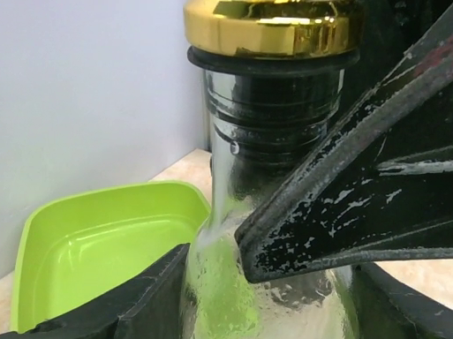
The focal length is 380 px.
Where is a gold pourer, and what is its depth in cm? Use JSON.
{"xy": [298, 27], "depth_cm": 6.2}
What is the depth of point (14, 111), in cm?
52.7
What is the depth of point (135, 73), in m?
0.698
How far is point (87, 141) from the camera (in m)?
0.655
